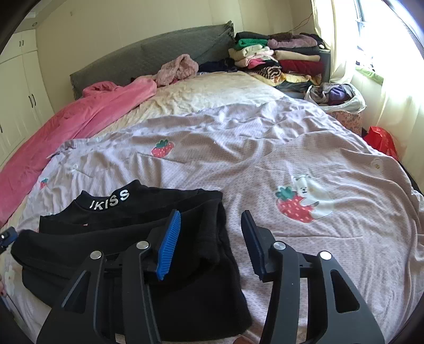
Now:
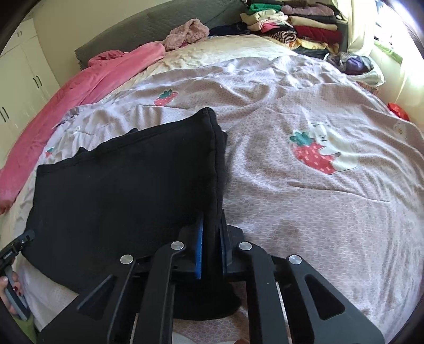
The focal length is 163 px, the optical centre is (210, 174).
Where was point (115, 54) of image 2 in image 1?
[108, 86]
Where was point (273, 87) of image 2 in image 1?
[261, 143]
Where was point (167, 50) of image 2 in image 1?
[158, 86]
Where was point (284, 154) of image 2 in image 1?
[270, 209]
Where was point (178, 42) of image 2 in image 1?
[169, 78]
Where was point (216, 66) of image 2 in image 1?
[207, 115]
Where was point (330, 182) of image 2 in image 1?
[308, 230]
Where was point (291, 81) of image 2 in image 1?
[277, 132]
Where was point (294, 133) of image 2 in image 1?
[279, 189]
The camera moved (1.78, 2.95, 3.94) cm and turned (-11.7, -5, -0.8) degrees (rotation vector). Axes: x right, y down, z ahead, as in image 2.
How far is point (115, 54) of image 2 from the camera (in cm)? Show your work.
Match in image 1: (108, 86)
Lens distortion: too large to triangulate
Depth by eye ≈ 92.8 cm
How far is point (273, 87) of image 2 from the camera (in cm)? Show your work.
Match in image 1: (261, 143)
Lens distortion: too large to triangulate
Depth by eye ≈ 24.1 cm
